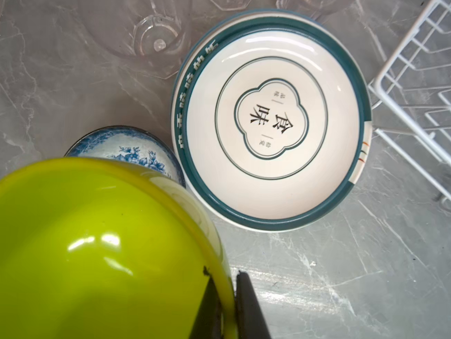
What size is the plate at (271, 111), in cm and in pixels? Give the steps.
Physical size ≈ 19.7 cm
Edge pixels: (171, 128), (370, 113)
Apparent size = sqrt((370 - 171)^2 + (128 - 113)^2) = 200 px
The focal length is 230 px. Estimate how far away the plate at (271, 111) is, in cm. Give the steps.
Distance = focal length * physical size / apparent size = 230 * 19.7 / 200 = 22.7 cm
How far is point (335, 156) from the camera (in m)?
0.241
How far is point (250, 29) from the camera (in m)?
0.223
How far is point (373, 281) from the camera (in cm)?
29.1
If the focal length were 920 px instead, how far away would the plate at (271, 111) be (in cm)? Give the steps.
Distance = focal length * physical size / apparent size = 920 * 19.7 / 200 = 90.6 cm
